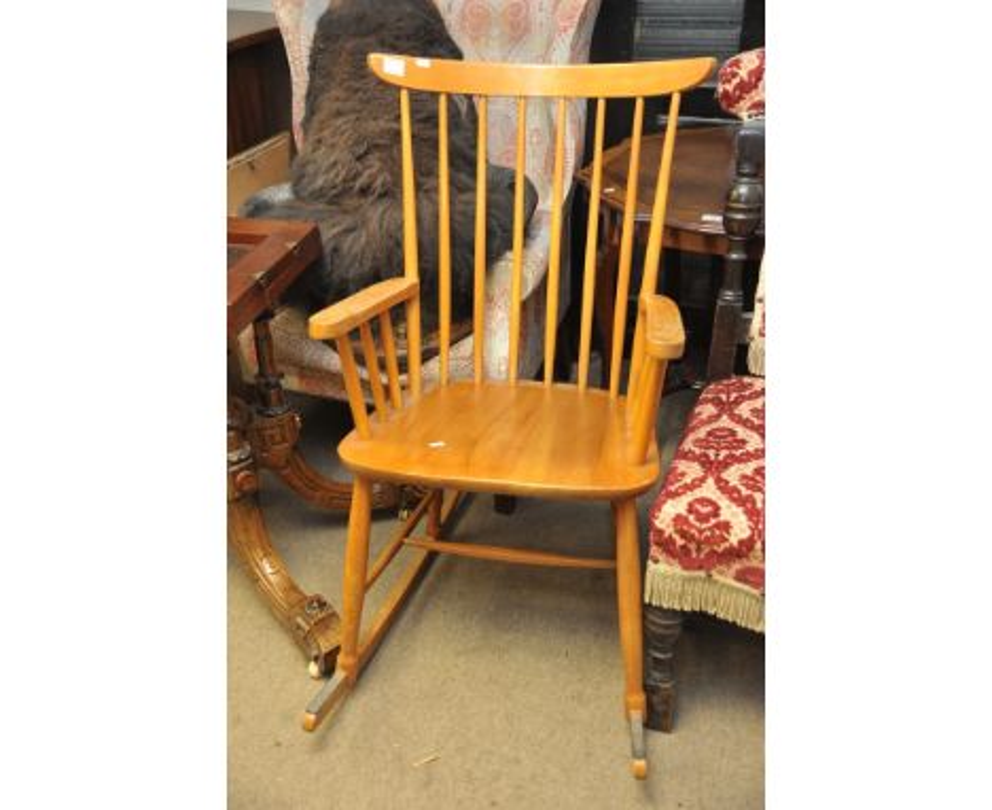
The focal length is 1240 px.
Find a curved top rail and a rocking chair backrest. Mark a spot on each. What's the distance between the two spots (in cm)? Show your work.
Curved top rail: pixel (539, 75), depth ≈ 198.8 cm
Rocking chair backrest: pixel (537, 87), depth ≈ 199.0 cm
Gap in the image plane ≈ 2.0 cm
Depth gap = 199.0 − 198.8 = 0.2 cm
Distance = √(gap in the image plane² + depth gap²) = √(2.0² + 0.2²) = 2.0 cm
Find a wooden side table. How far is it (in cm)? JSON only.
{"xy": [274, 429], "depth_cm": 221.1}
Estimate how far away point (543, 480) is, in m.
1.782
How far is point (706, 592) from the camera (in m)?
1.802
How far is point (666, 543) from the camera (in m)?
1.788
